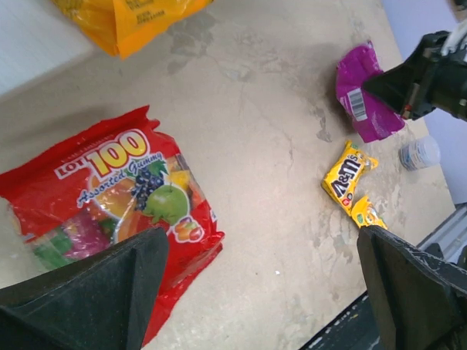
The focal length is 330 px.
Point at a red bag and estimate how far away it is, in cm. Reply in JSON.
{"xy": [106, 186], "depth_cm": 23.8}
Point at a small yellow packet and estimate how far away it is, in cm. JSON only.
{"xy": [354, 163], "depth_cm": 50.9}
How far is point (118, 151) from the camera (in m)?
0.255
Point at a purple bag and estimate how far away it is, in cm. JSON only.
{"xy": [377, 122], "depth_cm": 49.5}
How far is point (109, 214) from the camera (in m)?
0.235
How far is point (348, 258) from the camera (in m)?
0.498
